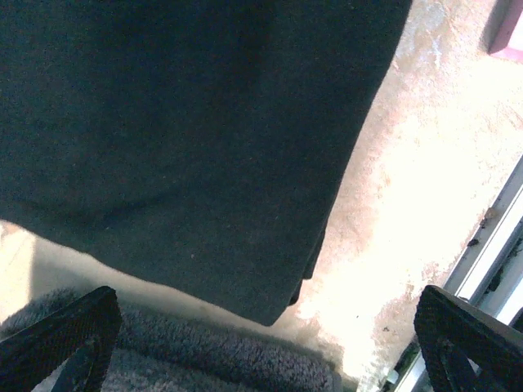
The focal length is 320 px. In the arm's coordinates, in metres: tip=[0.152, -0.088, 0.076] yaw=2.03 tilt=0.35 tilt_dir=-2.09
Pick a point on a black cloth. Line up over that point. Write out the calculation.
Black cloth: pixel (180, 139)
Going straight down, the gripper lands at: (292, 236)
Offset right in the picture ≈ -0.056 m
Offset up in the picture ≈ 0.047 m
Picture right, in the arm's axes = (cos(yaw), sin(yaw)) = (cos(2.03), sin(2.03)) = (-0.443, 0.896)
Picture up, in the arm's axes = (-sin(yaw), cos(yaw)) = (-0.896, -0.443)
Move = offset right * picture right + offset up * picture up = -0.056 * (-0.443, 0.896) + 0.047 * (-0.896, -0.443) = (-0.017, -0.071) m
Target = tip + move = (0.152, -0.088) + (-0.017, -0.071) = (0.135, -0.159) m
Distance to move = sqrt((-0.017)^2 + (-0.071)^2) = 0.073 m
Already lined up (within 0.02 m)? 0.073 >= 0.02, so no
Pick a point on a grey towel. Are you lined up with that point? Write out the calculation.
Grey towel: pixel (204, 359)
Going straight down, the gripper lands at: (292, 236)
Offset right in the picture ≈ -0.046 m
Offset up in the picture ≈ -0.071 m
Picture right, in the arm's axes = (cos(yaw), sin(yaw)) = (cos(2.03), sin(2.03)) = (-0.443, 0.896)
Picture up, in the arm's axes = (-sin(yaw), cos(yaw)) = (-0.896, -0.443)
Move = offset right * picture right + offset up * picture up = -0.046 * (-0.443, 0.896) + (-0.071) * (-0.896, -0.443) = (0.084, -0.010) m
Target = tip + move = (0.152, -0.088) + (0.084, -0.010) = (0.236, -0.098) m
Distance to move = sqrt(0.084^2 + (-0.010)^2) = 0.085 m
Lined up (within 0.02 m)? 0.085 >= 0.02, so no
